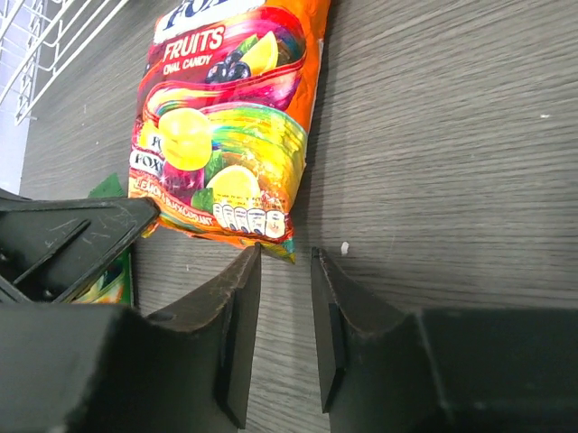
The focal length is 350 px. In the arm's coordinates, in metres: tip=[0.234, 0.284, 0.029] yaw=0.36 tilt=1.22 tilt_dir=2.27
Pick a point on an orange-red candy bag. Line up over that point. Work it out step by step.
Orange-red candy bag: at (228, 87)
Where the gripper would land: (283, 258)
Offset right in the image ≈ -0.010 m
Offset up in the image ≈ 0.071 m
Image right, in the arm's axes = (cos(yaw), sin(yaw)) = (cos(0.36), sin(0.36)) = (0.936, 0.352)
Image up, in the arm's axes = (-sin(yaw), cos(yaw)) = (-0.352, 0.936)
Move = offset right × image right + offset up × image up = -0.010 × (0.936, 0.352) + 0.071 × (-0.352, 0.936) = (-0.034, 0.063) m
New position = tip + move = (0.234, 0.284) + (-0.034, 0.063) = (0.200, 0.347) m
Length of the move = √((-0.034)² + 0.063²) = 0.072 m
Lined up to begin with (within 0.02 m)? 0.072 ≥ 0.02, so no
